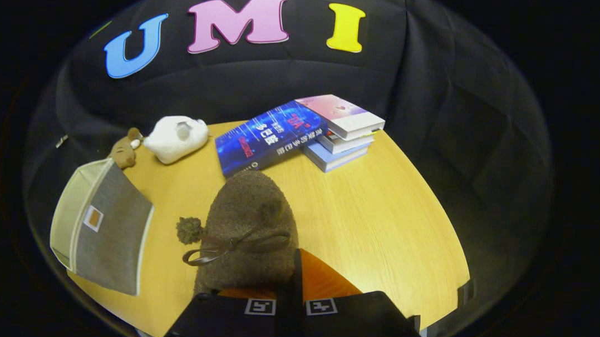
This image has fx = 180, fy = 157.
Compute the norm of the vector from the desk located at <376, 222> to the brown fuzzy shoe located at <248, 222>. 0.284 m.
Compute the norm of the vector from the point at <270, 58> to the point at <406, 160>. 0.606 m.
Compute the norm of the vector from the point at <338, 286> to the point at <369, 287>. 0.218 m.
